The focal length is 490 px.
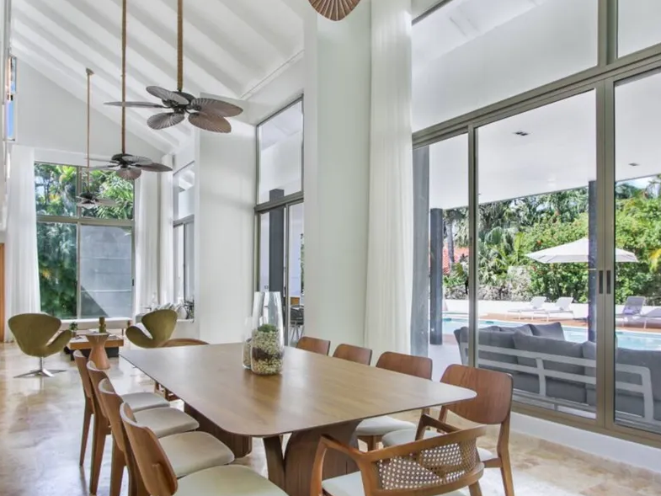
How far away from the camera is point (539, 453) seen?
3160mm

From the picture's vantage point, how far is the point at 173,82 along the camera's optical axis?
7.50 meters

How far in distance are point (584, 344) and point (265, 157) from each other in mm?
4969

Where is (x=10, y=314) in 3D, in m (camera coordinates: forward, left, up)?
(8.83, 5.91, -1.24)

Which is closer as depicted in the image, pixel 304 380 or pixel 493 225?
pixel 304 380

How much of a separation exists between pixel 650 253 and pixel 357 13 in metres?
3.24

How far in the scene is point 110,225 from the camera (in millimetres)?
10173

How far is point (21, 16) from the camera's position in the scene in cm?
774

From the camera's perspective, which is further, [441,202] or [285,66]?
[285,66]

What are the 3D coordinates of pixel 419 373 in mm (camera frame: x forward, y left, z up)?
(2522, -470, -664)

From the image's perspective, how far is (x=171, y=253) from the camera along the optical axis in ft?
31.4

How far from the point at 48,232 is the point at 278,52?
6.50 metres

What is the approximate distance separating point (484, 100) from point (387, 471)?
3.34 metres

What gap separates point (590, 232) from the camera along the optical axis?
10.7 ft

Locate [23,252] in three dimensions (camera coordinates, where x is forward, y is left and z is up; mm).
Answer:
(8875, 5631, -92)

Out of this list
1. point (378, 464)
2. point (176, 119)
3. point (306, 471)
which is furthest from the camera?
point (176, 119)

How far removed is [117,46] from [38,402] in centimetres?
522

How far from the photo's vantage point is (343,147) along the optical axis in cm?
453

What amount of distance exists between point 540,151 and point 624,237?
948 millimetres

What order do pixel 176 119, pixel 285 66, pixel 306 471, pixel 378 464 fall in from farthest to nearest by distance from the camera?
pixel 285 66
pixel 176 119
pixel 306 471
pixel 378 464

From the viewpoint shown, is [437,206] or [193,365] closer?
[193,365]

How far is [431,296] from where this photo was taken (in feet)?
14.3

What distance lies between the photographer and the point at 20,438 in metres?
3.45
